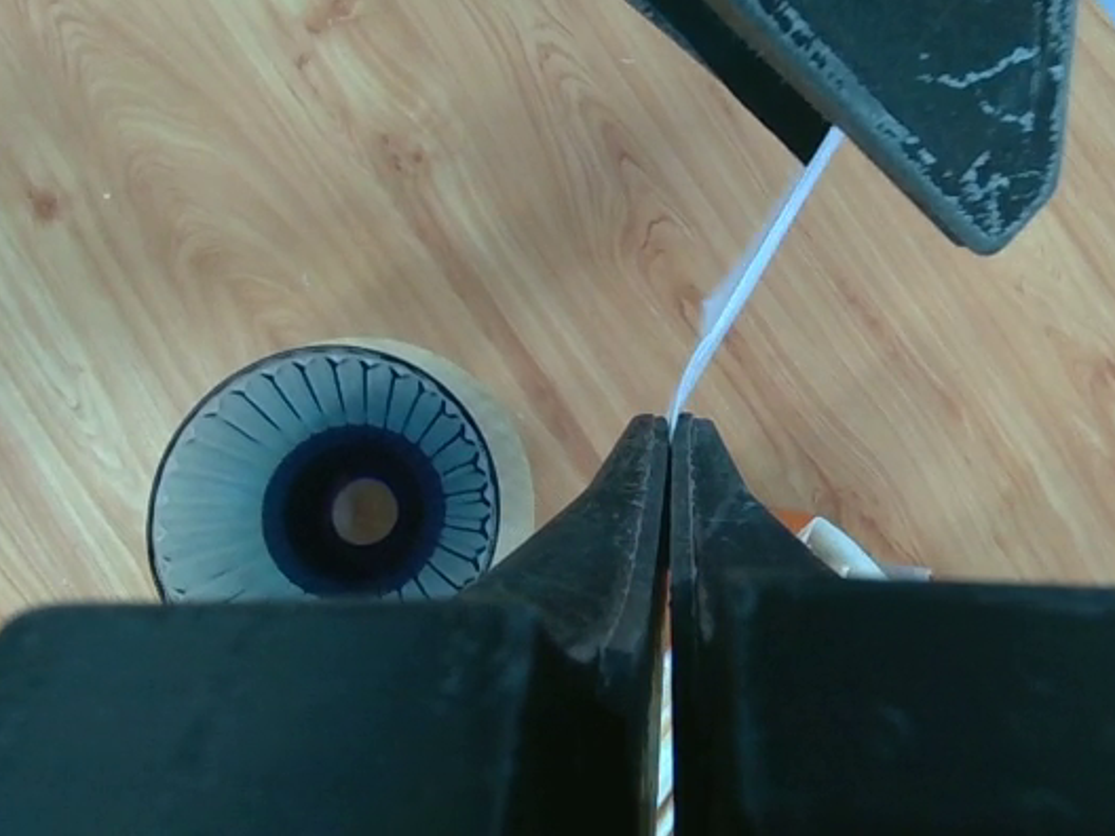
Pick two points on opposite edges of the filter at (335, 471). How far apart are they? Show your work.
Actual size ≈ 11.4 cm
Edges: (156, 473), (526, 469)
Size in the image = √((526 - 156)² + (473 - 469)²) = 370 px
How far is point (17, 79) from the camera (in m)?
0.44
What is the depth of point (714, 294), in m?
0.49
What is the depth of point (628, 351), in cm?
48.0
